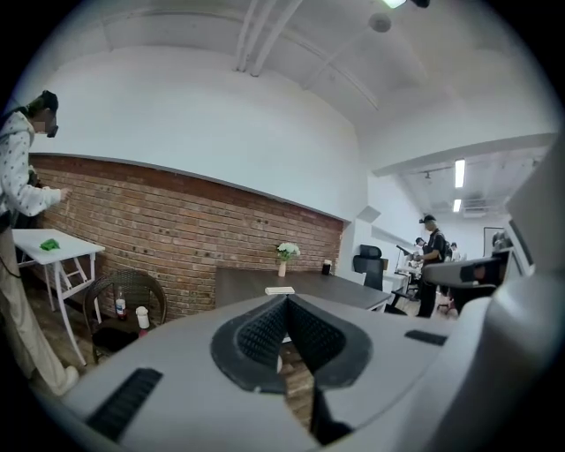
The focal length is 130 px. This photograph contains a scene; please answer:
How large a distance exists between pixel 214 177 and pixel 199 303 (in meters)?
1.031

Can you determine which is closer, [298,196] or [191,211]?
[191,211]

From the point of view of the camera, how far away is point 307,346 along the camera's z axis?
7.3 centimetres

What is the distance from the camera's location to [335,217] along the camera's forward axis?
1.523 m

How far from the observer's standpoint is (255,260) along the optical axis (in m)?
1.160

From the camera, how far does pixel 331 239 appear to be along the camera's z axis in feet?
5.278

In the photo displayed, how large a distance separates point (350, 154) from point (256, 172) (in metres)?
1.442

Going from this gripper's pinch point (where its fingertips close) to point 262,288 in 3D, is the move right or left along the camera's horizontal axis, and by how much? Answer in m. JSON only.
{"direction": "left", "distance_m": 0.143}

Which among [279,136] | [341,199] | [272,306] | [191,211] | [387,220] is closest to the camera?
[272,306]

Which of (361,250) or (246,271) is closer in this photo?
(246,271)

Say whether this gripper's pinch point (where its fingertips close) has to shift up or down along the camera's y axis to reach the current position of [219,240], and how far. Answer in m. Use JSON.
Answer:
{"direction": "down", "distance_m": 0.061}

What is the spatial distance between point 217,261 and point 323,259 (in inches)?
45.55

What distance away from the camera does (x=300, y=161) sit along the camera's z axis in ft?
4.026

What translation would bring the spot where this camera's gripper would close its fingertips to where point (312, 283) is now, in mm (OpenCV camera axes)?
(210, 401, 885)

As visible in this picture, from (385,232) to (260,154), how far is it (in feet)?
7.954

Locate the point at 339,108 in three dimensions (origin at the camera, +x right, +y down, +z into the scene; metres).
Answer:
(0.833, -1.800, 1.539)

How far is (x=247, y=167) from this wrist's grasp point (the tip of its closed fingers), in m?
1.071

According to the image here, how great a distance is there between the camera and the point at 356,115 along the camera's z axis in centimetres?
157.7

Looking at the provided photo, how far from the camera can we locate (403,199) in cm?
267.4

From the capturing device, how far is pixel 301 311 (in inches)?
3.33

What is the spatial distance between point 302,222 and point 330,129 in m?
1.297

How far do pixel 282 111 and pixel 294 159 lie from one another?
1.887 ft

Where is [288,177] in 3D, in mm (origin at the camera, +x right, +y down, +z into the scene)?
(34, -441, 1161)

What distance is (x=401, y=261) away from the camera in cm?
279.7

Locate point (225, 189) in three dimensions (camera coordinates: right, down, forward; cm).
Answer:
(-49.5, -31.3, 104.5)

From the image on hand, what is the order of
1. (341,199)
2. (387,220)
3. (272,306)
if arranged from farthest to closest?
1. (387,220)
2. (341,199)
3. (272,306)
